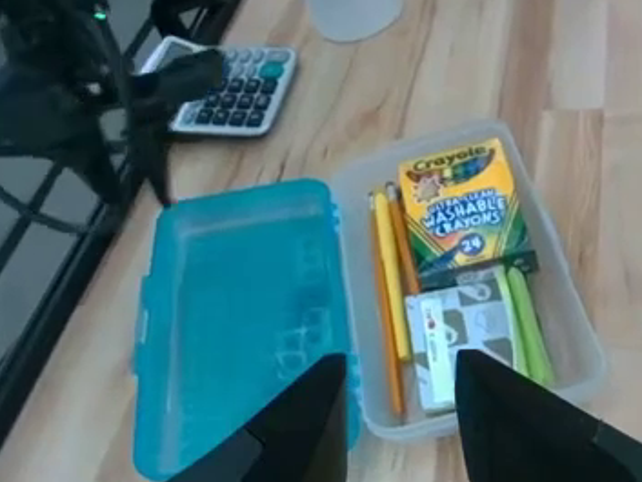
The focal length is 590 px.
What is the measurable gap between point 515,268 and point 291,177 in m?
0.22

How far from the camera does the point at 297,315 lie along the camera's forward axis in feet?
1.38

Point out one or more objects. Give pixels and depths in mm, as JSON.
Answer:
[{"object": "green-white block", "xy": [461, 331], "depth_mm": 347}, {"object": "green pen", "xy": [533, 328], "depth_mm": 339}, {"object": "green-blue crayon packet", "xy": [466, 211], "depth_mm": 380}]

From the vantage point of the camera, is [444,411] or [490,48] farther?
[490,48]

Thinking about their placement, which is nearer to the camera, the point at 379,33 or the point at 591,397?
the point at 591,397

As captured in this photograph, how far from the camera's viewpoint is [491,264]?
1.187ft

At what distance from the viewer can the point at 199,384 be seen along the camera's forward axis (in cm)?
41.3

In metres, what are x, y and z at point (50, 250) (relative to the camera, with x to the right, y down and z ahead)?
(-0.959, 0.034, 2.120)

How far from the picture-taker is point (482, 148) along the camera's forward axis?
40.1 cm

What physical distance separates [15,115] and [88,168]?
6.3cm

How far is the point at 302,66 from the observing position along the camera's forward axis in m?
0.61

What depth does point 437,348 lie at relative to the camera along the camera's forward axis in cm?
34.5

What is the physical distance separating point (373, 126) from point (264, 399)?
258 millimetres

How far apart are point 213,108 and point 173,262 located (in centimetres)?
17.4

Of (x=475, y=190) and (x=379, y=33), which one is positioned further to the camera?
(x=379, y=33)

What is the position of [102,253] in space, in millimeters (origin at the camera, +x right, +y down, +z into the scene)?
(-193, 12, 529)

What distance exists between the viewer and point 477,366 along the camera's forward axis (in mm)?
95

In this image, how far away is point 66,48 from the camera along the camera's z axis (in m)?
0.35
